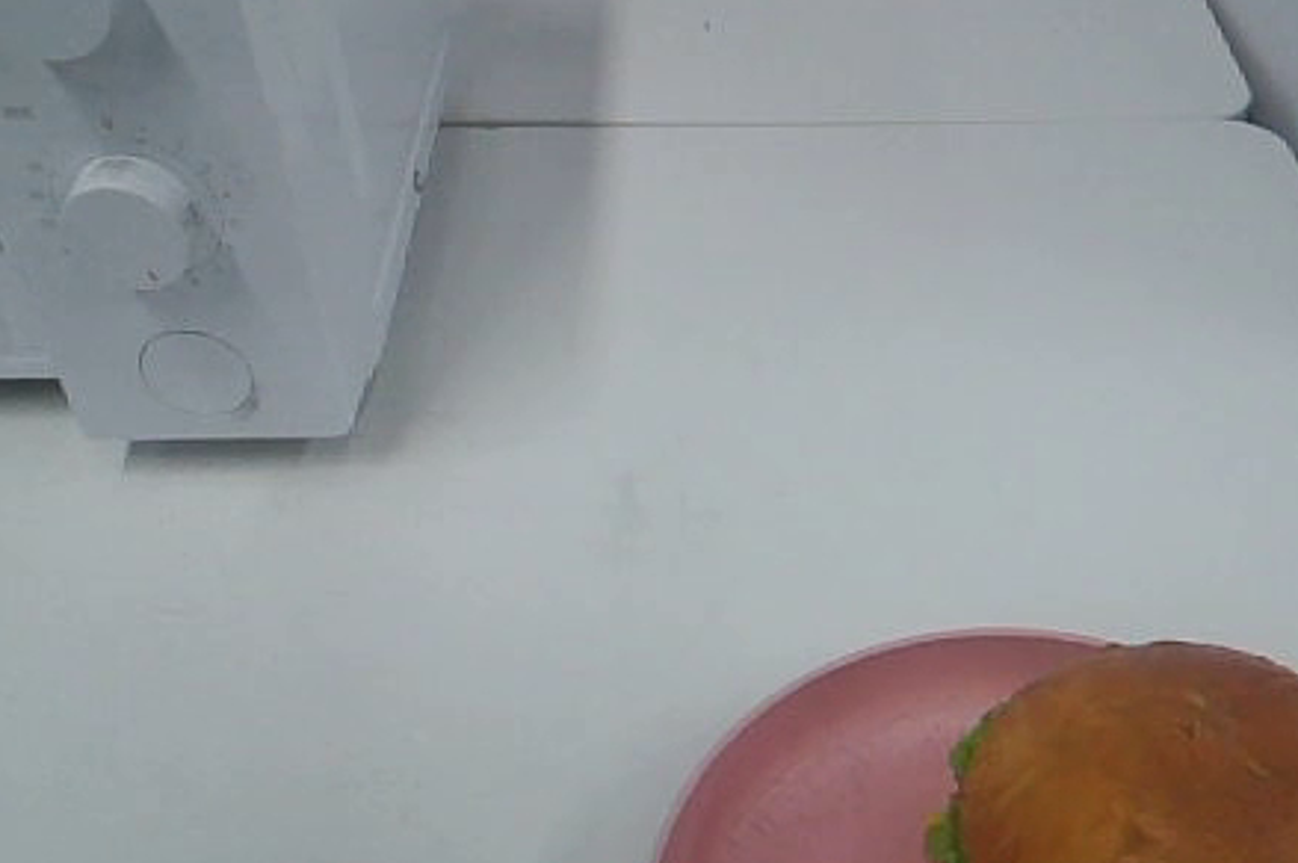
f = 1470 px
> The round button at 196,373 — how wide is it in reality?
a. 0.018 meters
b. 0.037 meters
b. 0.037 meters
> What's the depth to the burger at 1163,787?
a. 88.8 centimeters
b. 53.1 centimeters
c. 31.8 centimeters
c. 31.8 centimeters
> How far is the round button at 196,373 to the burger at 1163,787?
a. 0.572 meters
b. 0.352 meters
b. 0.352 meters
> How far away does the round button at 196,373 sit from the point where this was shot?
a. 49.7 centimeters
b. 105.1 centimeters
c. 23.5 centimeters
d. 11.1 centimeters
a. 49.7 centimeters
